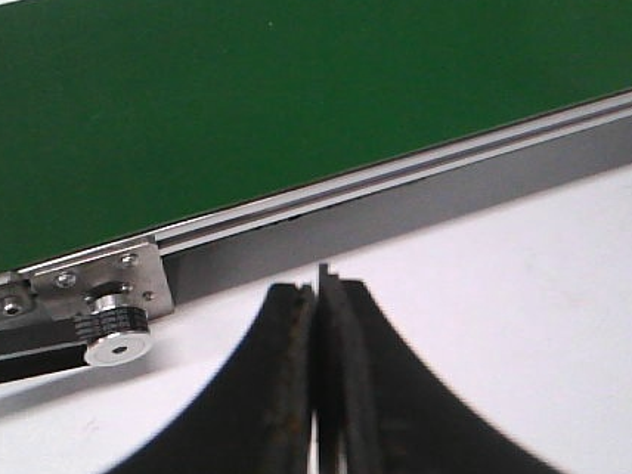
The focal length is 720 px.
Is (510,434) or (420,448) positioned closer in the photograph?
(420,448)

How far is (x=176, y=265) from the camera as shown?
36.0 cm

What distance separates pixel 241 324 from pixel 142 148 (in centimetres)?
9.6

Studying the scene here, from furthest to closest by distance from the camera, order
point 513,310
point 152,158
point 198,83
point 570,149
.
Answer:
point 570,149 > point 513,310 > point 198,83 > point 152,158

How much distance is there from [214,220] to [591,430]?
0.610 feet

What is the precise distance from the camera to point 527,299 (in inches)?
13.96

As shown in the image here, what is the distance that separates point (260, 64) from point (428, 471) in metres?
0.285

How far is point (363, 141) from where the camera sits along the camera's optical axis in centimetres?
31.1

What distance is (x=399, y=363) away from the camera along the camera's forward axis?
9.3 centimetres

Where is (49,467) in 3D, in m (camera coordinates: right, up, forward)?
(-0.111, -0.095, 0.314)

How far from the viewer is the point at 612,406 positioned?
0.331 m

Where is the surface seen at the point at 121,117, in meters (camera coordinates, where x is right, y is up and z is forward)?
(-0.086, 0.053, 0.317)

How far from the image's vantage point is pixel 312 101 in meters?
0.322

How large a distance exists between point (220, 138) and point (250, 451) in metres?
0.249

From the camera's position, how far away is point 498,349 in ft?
1.124

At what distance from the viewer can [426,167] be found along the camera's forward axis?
31.8cm

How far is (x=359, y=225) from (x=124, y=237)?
5.09 inches

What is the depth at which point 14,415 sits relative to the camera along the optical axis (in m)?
0.324

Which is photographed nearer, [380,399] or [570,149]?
[380,399]

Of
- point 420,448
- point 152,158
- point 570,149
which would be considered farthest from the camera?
point 570,149

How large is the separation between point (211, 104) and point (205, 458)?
265 millimetres

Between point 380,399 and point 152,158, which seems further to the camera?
point 152,158

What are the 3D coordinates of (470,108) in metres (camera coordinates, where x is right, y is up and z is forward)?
(0.069, 0.057, 0.320)
